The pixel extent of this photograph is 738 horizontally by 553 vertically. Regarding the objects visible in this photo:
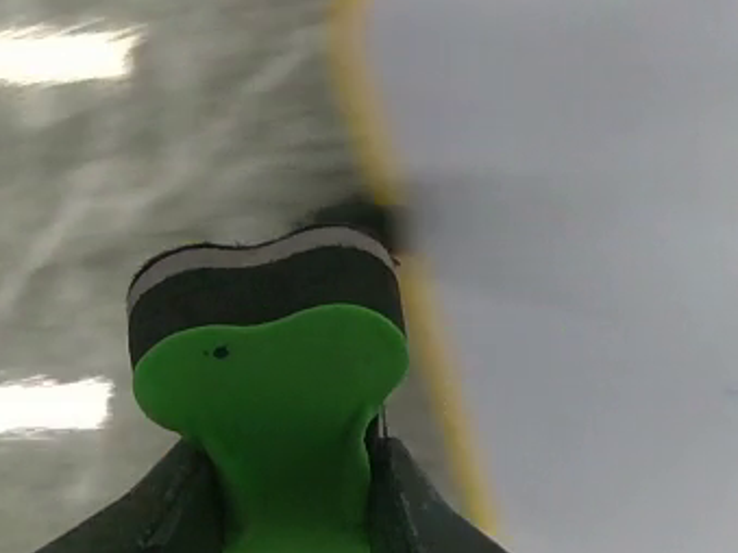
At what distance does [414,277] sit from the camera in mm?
270

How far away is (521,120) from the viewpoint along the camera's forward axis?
0.266 m

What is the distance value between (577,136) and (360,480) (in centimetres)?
17.0

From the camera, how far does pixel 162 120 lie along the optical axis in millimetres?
244

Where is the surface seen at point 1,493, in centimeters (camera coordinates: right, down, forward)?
(-11.6, 6.8, 25.8)

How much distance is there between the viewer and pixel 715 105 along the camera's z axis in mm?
278

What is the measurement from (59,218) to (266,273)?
14.5 centimetres

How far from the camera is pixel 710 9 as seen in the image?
0.270m

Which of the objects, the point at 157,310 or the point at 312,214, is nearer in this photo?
the point at 157,310

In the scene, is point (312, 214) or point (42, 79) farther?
point (312, 214)

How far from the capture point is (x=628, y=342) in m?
0.291

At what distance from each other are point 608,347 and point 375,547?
0.181m

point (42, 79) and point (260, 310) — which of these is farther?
point (42, 79)

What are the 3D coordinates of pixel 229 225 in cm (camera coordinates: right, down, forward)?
(-4.2, -1.5, 25.4)

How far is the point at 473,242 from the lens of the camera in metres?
0.271

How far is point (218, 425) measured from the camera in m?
0.123

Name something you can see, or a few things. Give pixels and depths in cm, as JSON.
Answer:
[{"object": "green bow-shaped eraser", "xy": [275, 399], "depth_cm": 12.2}]

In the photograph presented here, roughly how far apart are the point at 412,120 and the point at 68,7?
0.332 ft
